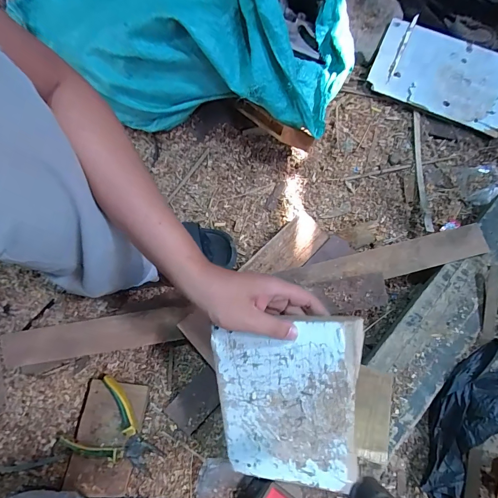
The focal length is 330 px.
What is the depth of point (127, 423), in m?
0.522
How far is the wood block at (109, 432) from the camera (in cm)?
53.9
